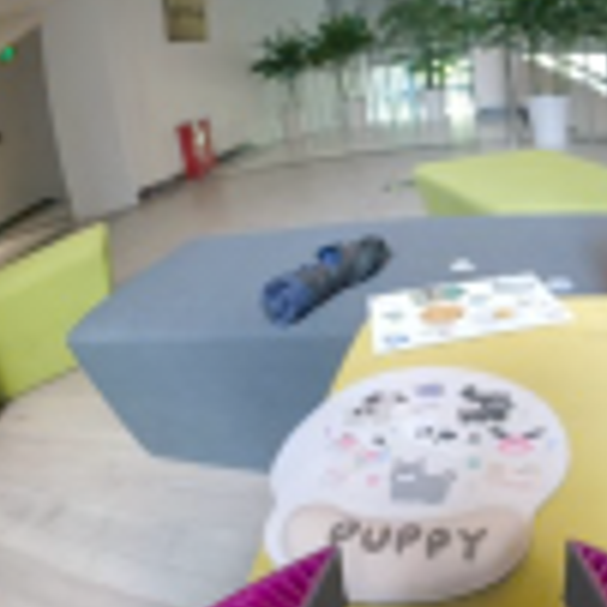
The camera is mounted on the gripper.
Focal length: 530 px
From the lens, the point at column 279, row 201 is about 11.6 ft away.
From the lens, the point at column 465, row 507 is about 1.0 ft away.
From the lens, the point at column 99, row 141 is about 15.5 ft away.
From the lens, the point at column 495, row 117 is about 17.5 ft away.
From the lens, the point at column 81, row 39 is about 14.2 ft away.
From the lens, the point at column 495, row 291 is about 1.9 ft away.
The image puts the point at column 411, row 99 at a depth of 19.4 ft.
